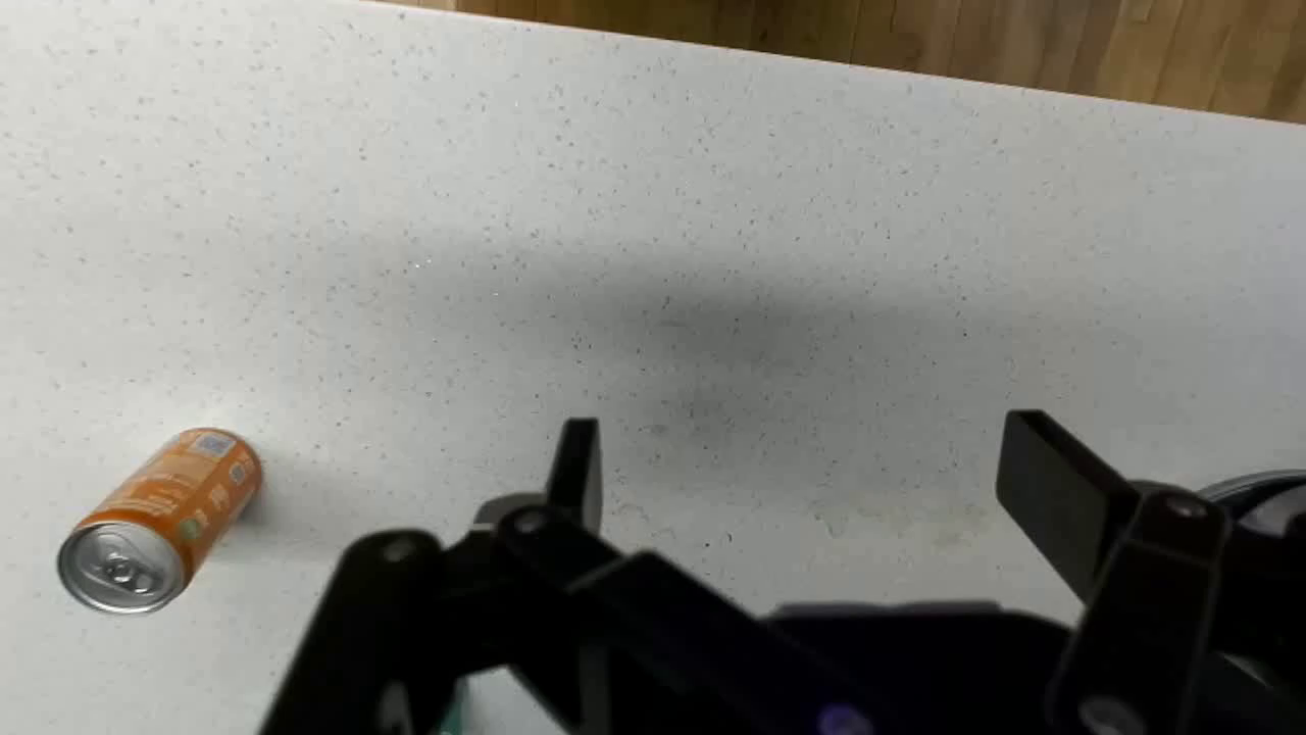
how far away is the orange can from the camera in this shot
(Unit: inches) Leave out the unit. 14.1
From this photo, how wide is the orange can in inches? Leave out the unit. 2.3
